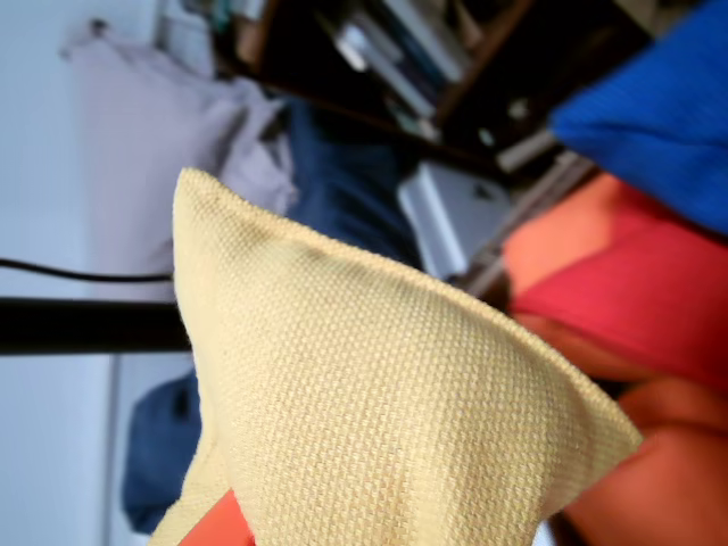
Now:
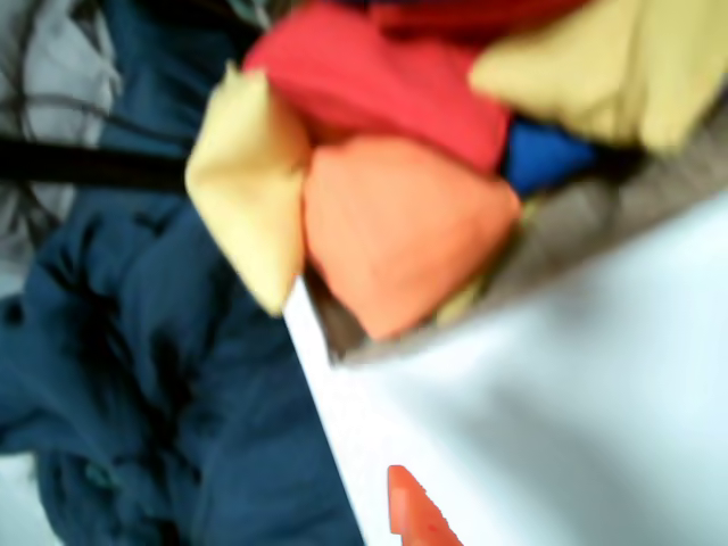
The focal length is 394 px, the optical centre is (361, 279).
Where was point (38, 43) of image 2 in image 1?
[231, 162]
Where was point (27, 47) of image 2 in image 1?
[223, 165]
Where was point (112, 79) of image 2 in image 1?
[288, 192]
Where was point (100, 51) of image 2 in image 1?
[281, 168]
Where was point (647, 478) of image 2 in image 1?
out of view
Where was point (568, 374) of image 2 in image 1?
out of view
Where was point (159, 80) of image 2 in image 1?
[331, 193]
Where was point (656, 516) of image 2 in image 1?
out of view
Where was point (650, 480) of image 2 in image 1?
out of view
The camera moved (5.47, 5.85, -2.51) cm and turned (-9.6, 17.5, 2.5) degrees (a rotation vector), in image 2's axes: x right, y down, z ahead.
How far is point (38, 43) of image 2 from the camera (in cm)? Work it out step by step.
In image 1: (231, 162)
Lens distortion: too large to triangulate
Estimated depth: about 59.1 cm
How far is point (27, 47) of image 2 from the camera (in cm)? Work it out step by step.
In image 1: (223, 165)
Lens distortion: too large to triangulate
Estimated depth: about 59.0 cm
